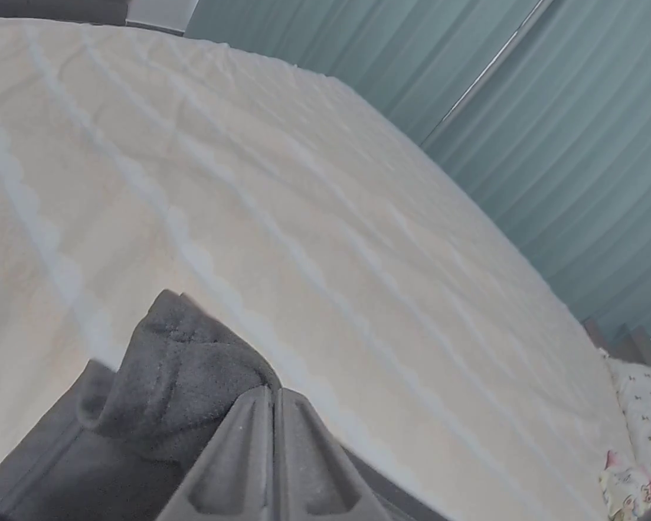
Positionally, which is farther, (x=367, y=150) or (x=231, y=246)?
(x=367, y=150)

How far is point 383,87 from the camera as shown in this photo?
1.388 meters

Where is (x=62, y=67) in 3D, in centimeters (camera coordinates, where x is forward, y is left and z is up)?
(20.6, 26.5, 19.9)

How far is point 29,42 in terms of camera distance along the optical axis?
7.29 inches

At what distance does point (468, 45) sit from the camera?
115.9 centimetres

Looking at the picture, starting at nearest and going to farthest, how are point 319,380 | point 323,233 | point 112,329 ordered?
1. point 112,329
2. point 319,380
3. point 323,233

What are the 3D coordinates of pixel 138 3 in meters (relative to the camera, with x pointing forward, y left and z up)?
(1.236, 1.062, 1.545)

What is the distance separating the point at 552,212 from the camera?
129.3 cm

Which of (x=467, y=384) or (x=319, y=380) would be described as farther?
(x=467, y=384)

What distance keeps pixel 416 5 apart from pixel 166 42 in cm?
135.4

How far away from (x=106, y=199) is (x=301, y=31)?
1750mm

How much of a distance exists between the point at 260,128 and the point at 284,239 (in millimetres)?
188

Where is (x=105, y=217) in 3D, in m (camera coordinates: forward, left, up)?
(0.153, 0.131, 0.025)

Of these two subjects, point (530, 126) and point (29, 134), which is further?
point (530, 126)

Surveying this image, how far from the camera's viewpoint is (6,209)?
0.110 m

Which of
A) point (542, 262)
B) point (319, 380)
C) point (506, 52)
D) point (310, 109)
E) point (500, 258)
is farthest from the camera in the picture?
point (542, 262)

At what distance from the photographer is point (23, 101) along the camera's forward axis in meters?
0.151

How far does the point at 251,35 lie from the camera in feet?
5.007

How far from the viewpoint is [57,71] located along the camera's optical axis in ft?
0.650

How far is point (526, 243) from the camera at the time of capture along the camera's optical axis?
1.391 meters

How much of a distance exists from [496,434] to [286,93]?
2.112 ft

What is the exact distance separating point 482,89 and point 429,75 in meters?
0.250

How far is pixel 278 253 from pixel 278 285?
2.9cm
